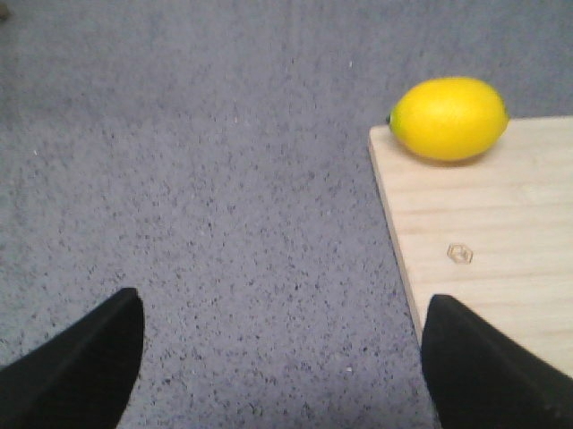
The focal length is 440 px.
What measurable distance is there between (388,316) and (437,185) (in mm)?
114

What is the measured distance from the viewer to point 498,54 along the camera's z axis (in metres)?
0.49

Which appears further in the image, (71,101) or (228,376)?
(71,101)

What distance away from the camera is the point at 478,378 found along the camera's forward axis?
9.0cm

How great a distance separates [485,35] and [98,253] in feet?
1.56

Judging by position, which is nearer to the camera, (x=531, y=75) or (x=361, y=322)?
(x=361, y=322)

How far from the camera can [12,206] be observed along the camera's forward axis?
1.198ft

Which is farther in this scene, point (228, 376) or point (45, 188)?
point (45, 188)

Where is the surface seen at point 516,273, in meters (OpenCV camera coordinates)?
(0.154, 0.052, 0.300)

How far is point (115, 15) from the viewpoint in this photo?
1.828 feet

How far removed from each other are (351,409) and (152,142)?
0.922ft

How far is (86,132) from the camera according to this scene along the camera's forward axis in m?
0.42

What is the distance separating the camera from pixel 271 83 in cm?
46.4

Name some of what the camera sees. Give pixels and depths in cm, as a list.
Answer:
- lemon [449,118]: 32.3 cm

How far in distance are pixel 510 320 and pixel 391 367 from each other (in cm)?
8.0

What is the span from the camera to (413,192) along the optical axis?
0.34 m

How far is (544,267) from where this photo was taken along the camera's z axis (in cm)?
30.3

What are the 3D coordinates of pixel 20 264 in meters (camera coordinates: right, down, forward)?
(-0.198, 0.051, 0.331)
